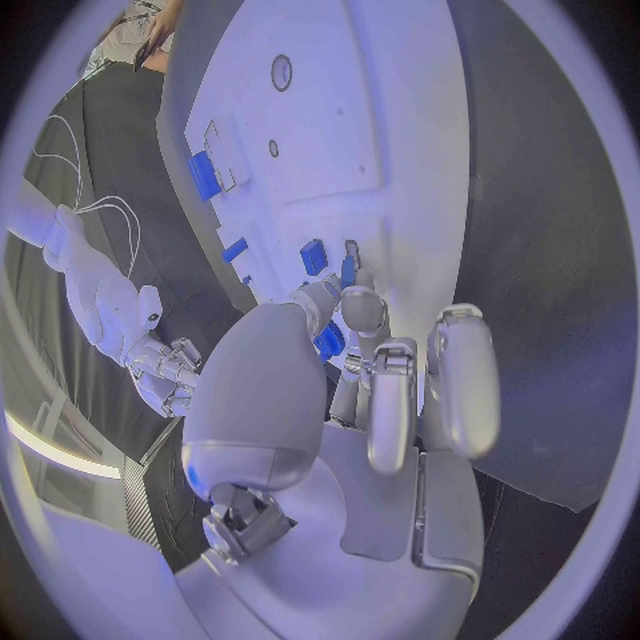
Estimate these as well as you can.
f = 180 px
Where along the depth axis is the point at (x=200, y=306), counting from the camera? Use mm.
1081 millimeters

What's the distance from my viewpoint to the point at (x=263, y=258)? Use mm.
244 millimeters

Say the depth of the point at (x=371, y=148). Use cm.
8.4 centimeters

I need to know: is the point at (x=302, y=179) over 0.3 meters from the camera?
nope

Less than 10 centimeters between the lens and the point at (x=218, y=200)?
nope

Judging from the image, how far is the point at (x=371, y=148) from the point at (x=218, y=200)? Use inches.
11.5 inches

